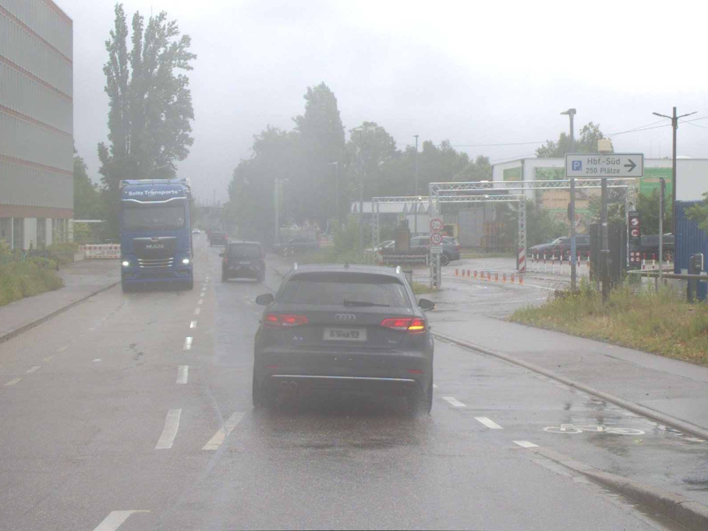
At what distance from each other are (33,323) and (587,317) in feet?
37.1

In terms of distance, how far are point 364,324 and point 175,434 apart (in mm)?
2206

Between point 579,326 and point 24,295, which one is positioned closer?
point 579,326

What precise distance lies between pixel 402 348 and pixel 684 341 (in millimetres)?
9715

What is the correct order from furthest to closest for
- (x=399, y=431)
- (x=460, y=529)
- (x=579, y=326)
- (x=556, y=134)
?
(x=556, y=134)
(x=579, y=326)
(x=399, y=431)
(x=460, y=529)

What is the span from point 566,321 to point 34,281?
23.2 metres

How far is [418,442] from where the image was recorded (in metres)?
13.2

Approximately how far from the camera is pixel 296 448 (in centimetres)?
1151

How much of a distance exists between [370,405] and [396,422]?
0.28 meters

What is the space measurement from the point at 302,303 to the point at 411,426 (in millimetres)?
1471

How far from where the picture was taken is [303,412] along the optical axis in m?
14.1

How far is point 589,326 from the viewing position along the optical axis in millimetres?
27546

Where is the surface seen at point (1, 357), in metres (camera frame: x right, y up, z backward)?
(-5.30, -1.37, -22.80)

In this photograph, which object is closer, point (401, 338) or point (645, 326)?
point (401, 338)

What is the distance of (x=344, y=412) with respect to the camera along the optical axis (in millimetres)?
14138

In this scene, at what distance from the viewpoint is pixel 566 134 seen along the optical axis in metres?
30.8

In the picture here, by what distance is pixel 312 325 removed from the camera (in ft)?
45.3

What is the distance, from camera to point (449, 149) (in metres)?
30.9

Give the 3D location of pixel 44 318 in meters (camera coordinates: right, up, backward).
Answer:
(-6.81, -1.17, -33.32)

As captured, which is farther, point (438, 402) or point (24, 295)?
point (24, 295)

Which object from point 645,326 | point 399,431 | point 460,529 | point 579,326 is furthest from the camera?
point 579,326

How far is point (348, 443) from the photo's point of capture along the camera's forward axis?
39.4ft

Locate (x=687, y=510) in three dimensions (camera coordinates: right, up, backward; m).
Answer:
(1.91, -1.40, -8.70)
